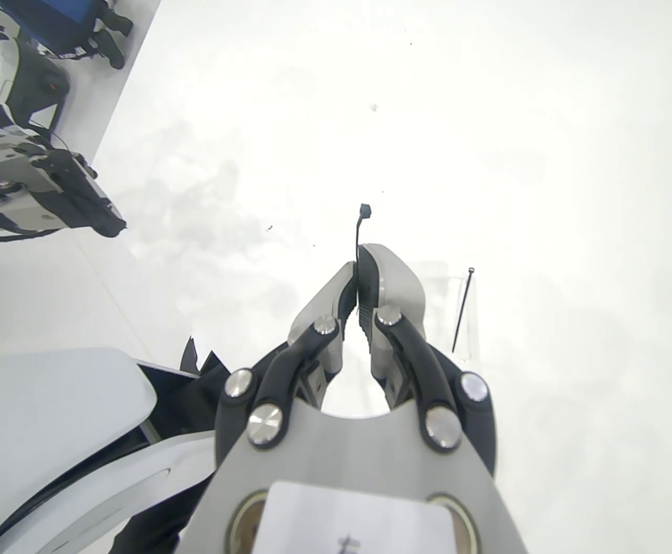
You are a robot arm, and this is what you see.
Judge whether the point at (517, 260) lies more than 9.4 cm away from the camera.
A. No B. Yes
B.

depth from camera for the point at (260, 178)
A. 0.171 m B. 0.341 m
B.

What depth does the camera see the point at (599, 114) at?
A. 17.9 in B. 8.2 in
B.

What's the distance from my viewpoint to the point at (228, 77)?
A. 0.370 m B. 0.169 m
A.

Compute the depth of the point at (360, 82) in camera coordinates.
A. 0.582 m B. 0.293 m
B.

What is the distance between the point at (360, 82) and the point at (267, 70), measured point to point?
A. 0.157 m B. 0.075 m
A.

